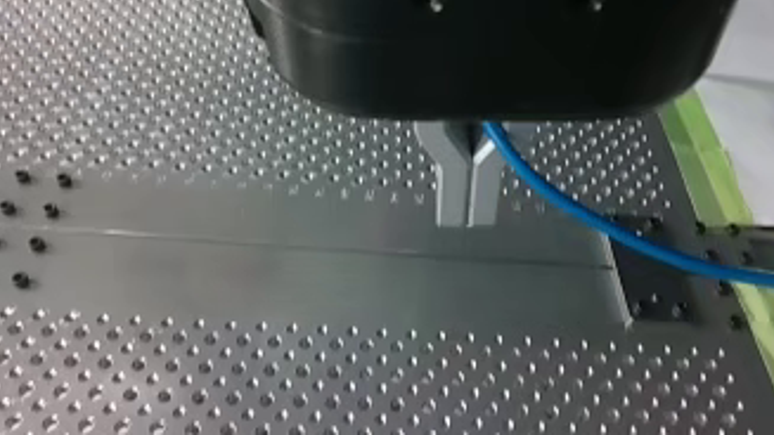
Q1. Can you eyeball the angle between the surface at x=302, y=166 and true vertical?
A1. 90 degrees

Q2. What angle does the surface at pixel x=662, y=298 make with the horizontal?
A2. 1 degree

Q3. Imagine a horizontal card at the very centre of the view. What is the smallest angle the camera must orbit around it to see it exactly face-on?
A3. 41 degrees

